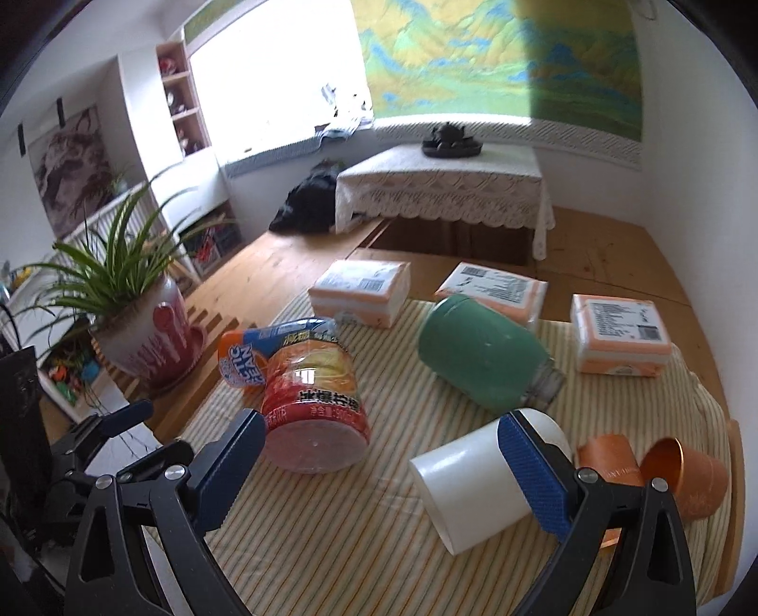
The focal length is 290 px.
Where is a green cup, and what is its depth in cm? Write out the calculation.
Position in the image: (474, 347)
Endpoints: (466, 394), (514, 322)
Size in the image = sqrt((514 - 466)^2 + (394 - 322)^2) = 87 px
True size: about 6.9 cm
Depth = focal length * true size / size in the image = 290 * 6.9 / 87 = 23.0 cm
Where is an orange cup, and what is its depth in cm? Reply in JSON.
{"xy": [609, 454], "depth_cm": 14.4}
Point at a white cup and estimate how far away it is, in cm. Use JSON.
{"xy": [472, 497], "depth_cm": 13.6}
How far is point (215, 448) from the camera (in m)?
0.08
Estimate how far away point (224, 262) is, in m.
2.35
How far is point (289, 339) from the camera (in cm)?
24.6
